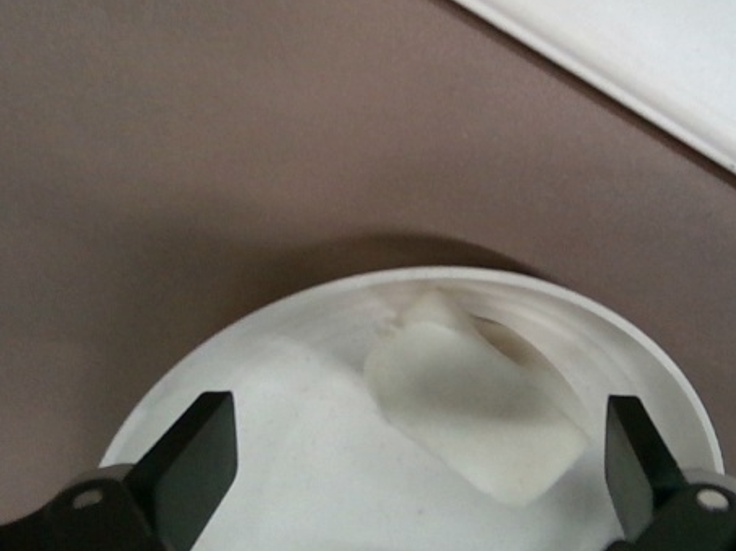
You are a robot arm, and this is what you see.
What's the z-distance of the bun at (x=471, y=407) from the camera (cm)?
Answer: 17.5 cm
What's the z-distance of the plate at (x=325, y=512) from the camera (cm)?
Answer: 20.4 cm
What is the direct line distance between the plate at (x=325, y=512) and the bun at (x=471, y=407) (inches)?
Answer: 2.8 in
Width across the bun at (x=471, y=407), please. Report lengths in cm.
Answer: 4.2 cm
